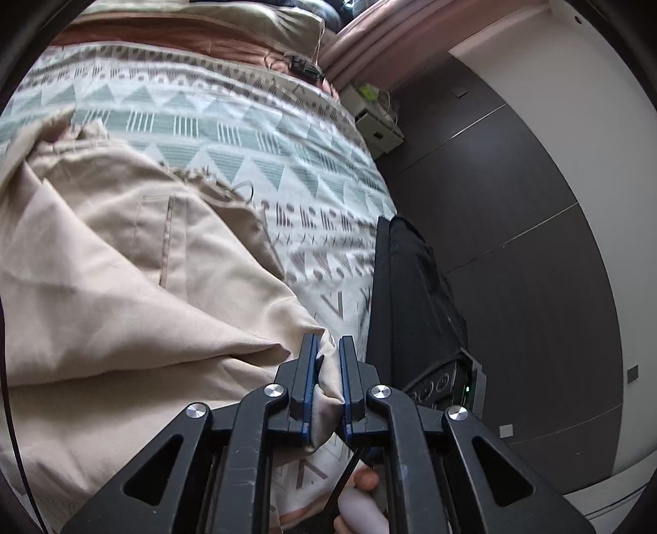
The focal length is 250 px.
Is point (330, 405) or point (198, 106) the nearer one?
point (330, 405)

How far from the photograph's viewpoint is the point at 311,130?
53.8 centimetres

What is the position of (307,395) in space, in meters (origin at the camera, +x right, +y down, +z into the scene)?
(-0.006, 0.038, 0.076)

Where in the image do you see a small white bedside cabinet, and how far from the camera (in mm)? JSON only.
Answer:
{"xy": [376, 127], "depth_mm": 1300}

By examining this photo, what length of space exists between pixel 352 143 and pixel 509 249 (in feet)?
3.42

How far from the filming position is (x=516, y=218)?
106.2 centimetres

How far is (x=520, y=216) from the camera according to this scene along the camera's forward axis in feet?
3.43

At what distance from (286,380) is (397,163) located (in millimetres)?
1766

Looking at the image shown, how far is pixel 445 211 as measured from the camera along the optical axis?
4.501 feet

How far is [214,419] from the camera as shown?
64 mm

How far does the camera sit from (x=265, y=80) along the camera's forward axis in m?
0.49

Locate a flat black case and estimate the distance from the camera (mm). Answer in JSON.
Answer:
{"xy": [411, 296], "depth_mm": 390}

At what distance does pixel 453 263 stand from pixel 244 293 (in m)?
1.44

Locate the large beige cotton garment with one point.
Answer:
(123,296)

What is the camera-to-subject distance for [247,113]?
0.41m

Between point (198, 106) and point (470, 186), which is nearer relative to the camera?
point (198, 106)

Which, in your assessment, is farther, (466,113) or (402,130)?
(402,130)

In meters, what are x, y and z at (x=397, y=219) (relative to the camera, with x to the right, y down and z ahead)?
(0.138, -0.113, 0.467)

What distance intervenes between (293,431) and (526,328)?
1.46 m

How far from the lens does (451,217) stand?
1.35 meters
